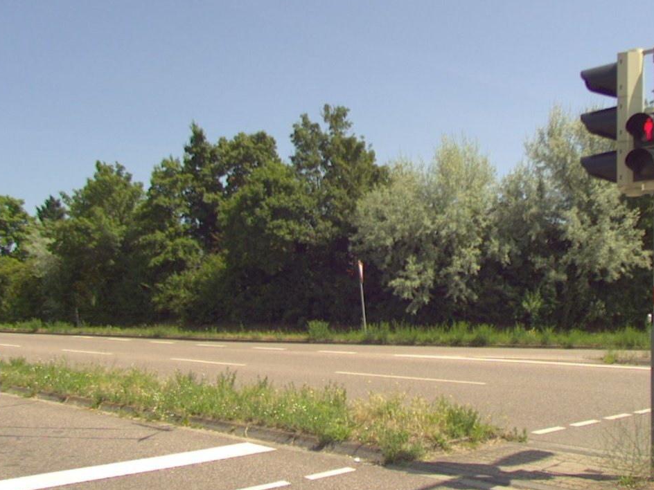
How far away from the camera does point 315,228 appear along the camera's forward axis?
1260 inches

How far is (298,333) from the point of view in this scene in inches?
1186

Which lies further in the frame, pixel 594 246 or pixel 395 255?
pixel 395 255

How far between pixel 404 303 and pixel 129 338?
11630 mm

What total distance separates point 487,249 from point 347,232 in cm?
615

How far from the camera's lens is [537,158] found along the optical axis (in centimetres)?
2760

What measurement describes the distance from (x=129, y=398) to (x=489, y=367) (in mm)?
8126

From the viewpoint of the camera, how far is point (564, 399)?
9.71 m

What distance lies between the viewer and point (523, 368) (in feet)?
47.0

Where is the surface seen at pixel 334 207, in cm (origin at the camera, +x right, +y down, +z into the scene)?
(37, -157, 3012)

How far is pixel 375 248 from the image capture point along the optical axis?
94.2 ft

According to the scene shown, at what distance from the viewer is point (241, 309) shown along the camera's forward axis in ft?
107

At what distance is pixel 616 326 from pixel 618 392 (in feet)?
54.1

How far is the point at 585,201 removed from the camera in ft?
84.6

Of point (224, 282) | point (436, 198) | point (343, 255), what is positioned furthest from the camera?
point (224, 282)

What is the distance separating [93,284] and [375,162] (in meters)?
16.8

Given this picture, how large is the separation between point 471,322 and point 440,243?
3310 millimetres

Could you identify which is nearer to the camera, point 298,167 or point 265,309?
point 265,309

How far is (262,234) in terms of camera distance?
29848 mm

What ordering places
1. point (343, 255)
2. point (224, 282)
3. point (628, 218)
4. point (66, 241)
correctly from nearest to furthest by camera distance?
point (628, 218)
point (343, 255)
point (224, 282)
point (66, 241)

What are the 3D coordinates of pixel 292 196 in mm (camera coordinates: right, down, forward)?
(-1435, -2008, 30075)

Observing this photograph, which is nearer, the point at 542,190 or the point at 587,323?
the point at 587,323

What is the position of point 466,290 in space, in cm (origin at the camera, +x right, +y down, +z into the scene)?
(545, 172, 2655)
